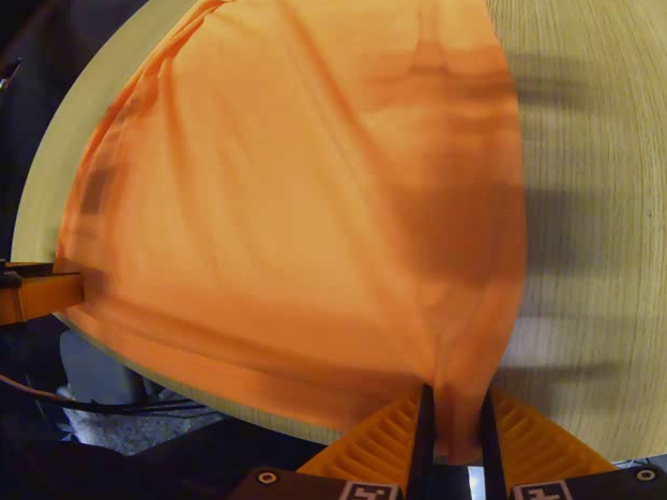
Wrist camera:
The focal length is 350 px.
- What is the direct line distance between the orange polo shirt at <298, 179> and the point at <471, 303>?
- 104 mm
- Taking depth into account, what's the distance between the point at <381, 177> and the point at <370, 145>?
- 20 mm
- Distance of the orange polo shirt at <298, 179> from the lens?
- 166 mm
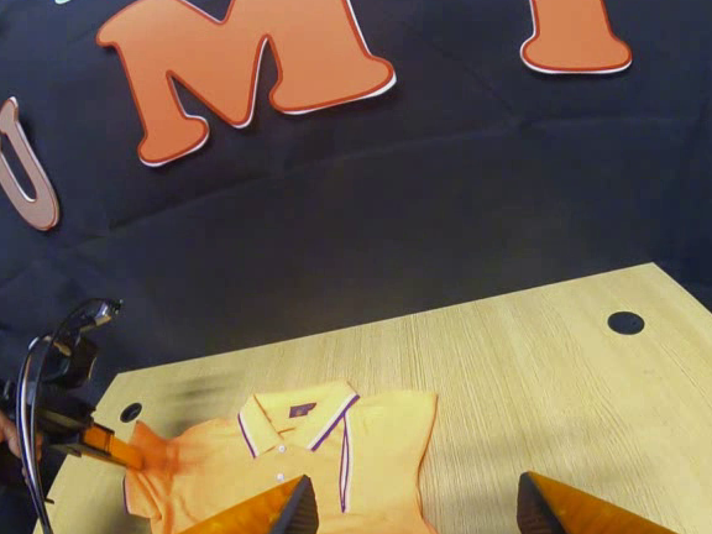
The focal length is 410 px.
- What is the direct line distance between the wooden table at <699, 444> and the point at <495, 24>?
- 555 mm
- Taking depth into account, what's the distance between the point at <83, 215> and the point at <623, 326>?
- 816 mm
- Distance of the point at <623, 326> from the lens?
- 436 mm
